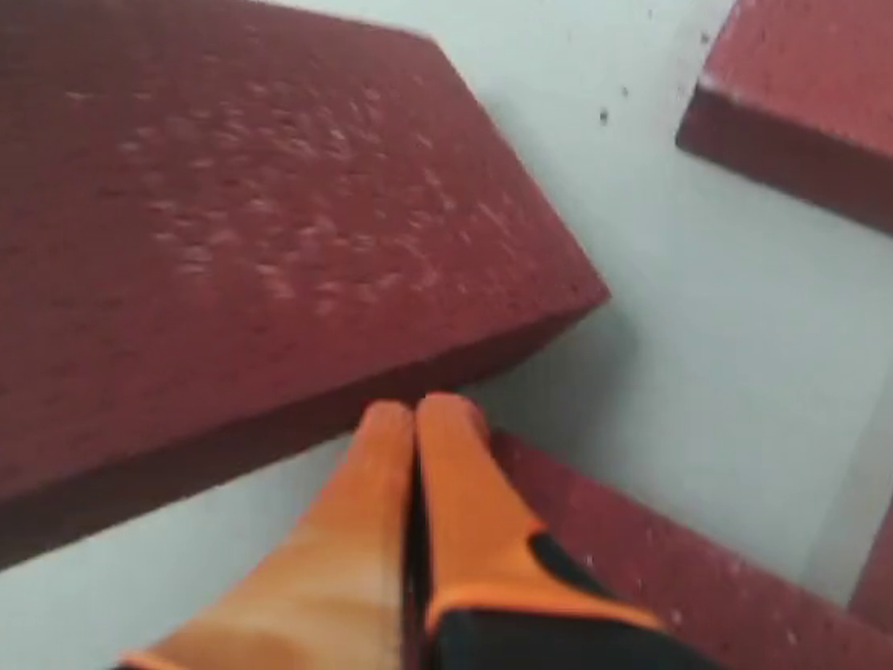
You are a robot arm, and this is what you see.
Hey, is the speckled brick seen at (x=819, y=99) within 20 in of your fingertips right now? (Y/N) Y
